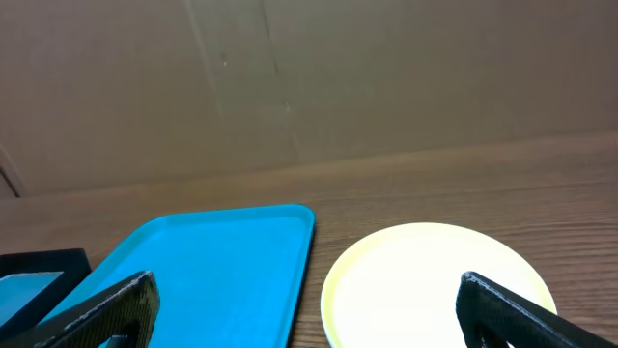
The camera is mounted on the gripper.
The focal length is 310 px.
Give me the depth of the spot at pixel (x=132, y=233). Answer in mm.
494 millimeters.
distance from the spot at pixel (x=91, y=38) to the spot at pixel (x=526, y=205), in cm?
80.4 centimeters.
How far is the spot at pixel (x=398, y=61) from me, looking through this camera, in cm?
53.2 centimeters.
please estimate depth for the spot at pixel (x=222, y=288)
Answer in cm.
36.3 centimeters.
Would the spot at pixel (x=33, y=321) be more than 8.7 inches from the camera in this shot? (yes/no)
Yes.
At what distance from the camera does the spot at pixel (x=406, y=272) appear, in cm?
31.6 centimeters.
